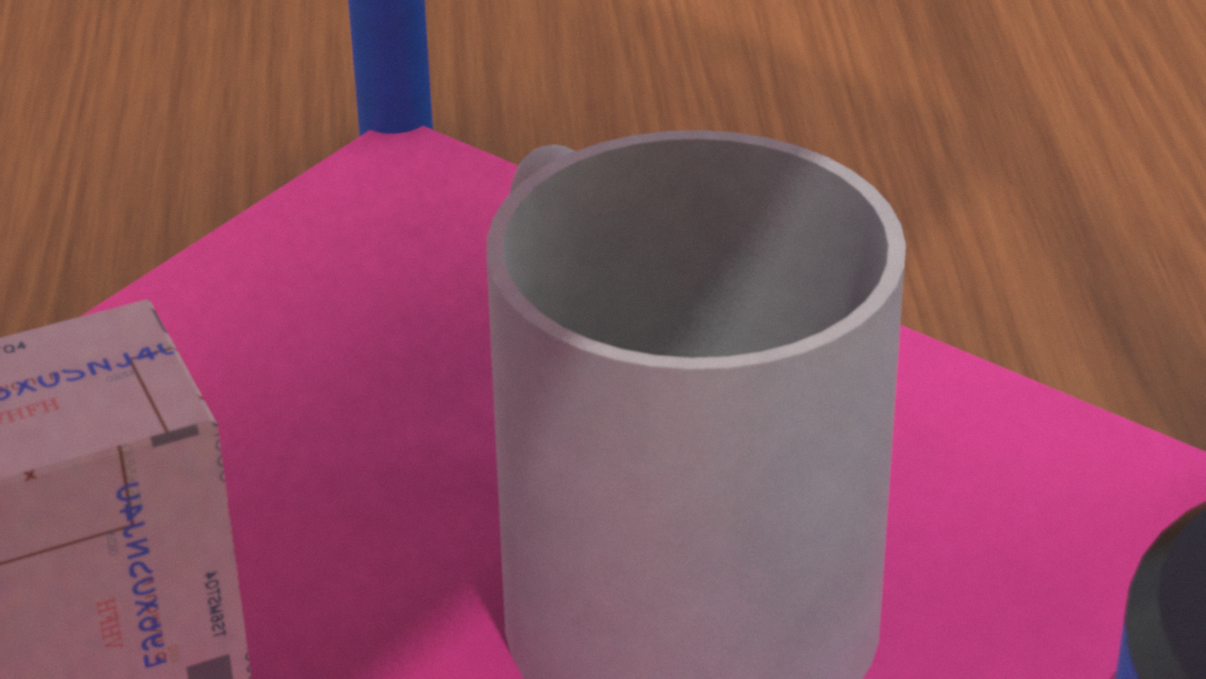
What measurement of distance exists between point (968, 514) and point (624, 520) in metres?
0.11

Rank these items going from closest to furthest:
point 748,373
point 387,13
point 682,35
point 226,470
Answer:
point 748,373 → point 226,470 → point 387,13 → point 682,35

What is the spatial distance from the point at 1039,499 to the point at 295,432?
15.7 cm

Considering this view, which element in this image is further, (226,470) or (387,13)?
(387,13)

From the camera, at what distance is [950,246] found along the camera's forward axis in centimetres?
62.0

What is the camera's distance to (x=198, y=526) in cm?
42.0

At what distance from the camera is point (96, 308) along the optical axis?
0.59 meters

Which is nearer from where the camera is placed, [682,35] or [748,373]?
[748,373]

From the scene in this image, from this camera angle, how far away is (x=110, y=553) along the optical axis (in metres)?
0.42

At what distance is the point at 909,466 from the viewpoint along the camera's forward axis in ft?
1.77

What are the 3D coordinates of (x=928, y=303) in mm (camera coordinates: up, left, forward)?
(8, -76, 601)

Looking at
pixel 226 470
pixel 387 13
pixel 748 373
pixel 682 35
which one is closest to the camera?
pixel 748 373

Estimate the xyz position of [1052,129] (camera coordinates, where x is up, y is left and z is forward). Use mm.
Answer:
(54, -115, 661)

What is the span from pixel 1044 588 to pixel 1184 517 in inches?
5.28

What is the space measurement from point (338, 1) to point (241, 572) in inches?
9.82

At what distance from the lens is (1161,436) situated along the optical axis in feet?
1.79

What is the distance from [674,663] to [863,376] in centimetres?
6.4

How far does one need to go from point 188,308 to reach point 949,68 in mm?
222

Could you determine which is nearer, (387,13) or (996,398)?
(996,398)

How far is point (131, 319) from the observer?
1.419 ft

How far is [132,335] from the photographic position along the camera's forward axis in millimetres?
429

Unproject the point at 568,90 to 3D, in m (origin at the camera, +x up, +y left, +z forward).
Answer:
(0.066, 0.009, 0.680)

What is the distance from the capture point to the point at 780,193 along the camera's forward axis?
1.570 feet
